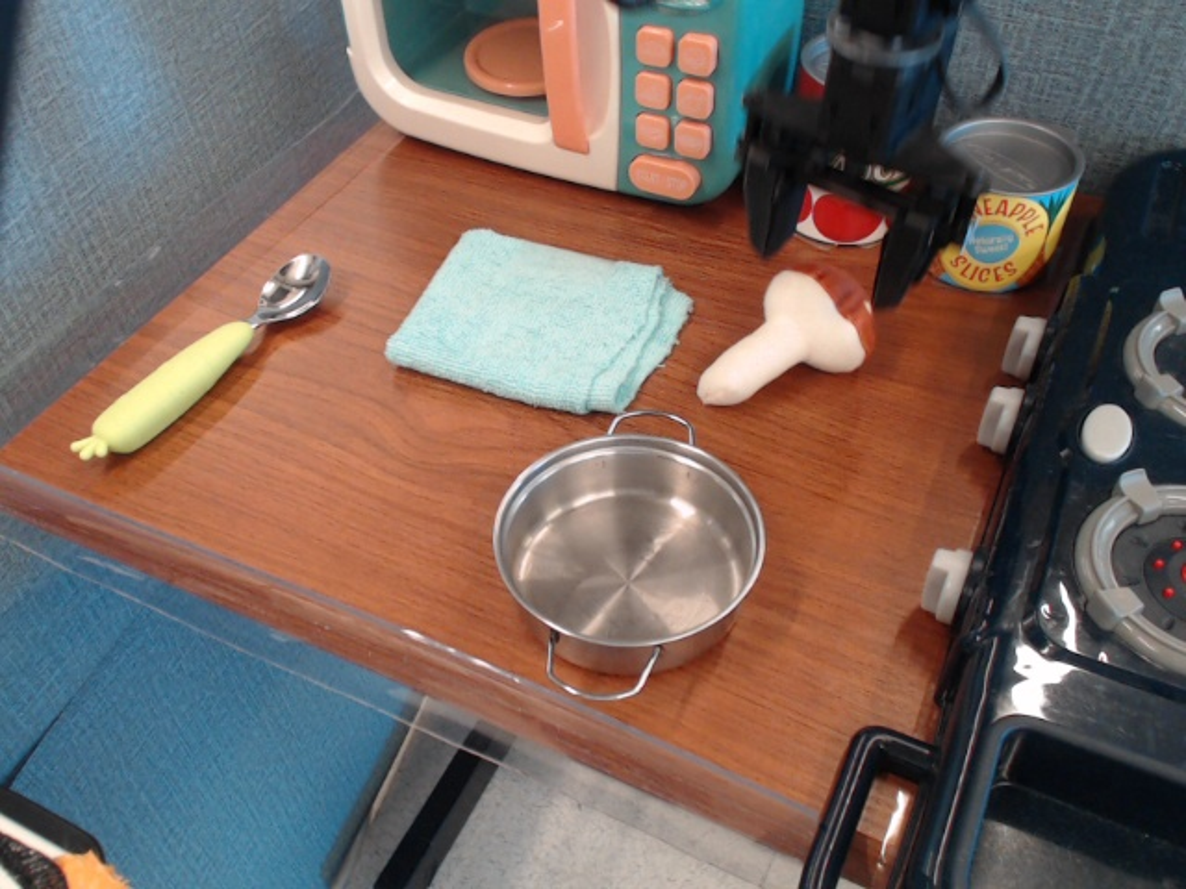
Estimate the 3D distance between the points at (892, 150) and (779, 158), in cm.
4.7
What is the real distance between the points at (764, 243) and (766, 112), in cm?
5.7
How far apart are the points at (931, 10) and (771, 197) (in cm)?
9.9
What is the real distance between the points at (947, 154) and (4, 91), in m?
0.354
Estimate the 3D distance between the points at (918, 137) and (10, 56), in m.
0.356
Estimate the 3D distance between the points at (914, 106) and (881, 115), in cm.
2.2
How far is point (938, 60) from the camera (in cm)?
41.8
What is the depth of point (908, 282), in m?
0.443
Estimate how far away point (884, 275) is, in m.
0.446
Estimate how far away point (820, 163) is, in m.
0.451
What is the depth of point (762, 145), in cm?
45.3
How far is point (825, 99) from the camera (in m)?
0.419
